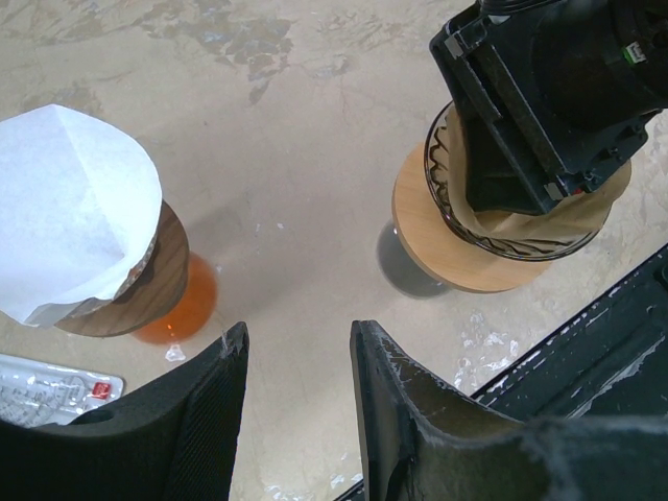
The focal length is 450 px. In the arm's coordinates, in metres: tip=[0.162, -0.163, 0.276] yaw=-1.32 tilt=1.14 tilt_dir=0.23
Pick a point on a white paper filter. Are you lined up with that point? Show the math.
White paper filter: at (38, 213)
Spot straight below the gripper: (307, 374)
Offset right in the picture ~ -0.139 m
Offset up in the picture ~ 0.067 m
Picture right, in the arm's axes = (cos(yaw), sin(yaw)) = (cos(-1.32), sin(-1.32)) = (0.248, -0.969)
Picture up, in the arm's axes = (-sin(yaw), cos(yaw)) = (0.969, 0.248)
Move = offset right * picture right + offset up * picture up = -0.139 * (0.248, -0.969) + 0.067 * (0.969, 0.248) = (0.030, 0.151) m
Target = tip + move = (0.162, -0.163) + (0.030, 0.151) = (0.192, -0.012) m
Length of the move = sqrt(0.030**2 + 0.151**2) = 0.154 m
Lined up (within 0.02 m)? 0.154 >= 0.02, so no
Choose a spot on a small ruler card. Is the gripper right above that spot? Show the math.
Small ruler card: at (31, 391)
Spot straight below the gripper: (307, 374)
Offset right in the picture ~ -0.234 m
Offset up in the picture ~ -0.018 m
Picture right, in the arm's axes = (cos(yaw), sin(yaw)) = (cos(-1.32), sin(-1.32)) = (0.248, -0.969)
Picture up, in the arm's axes = (-sin(yaw), cos(yaw)) = (0.969, 0.248)
Move = offset right * picture right + offset up * picture up = -0.234 * (0.248, -0.969) + (-0.018) * (0.969, 0.248) = (-0.075, 0.222) m
Target = tip + move = (0.162, -0.163) + (-0.075, 0.222) = (0.087, 0.059) m
Length of the move = sqrt((-0.075)**2 + 0.222**2) = 0.234 m
Lined up (within 0.02 m)? 0.234 >= 0.02, so no
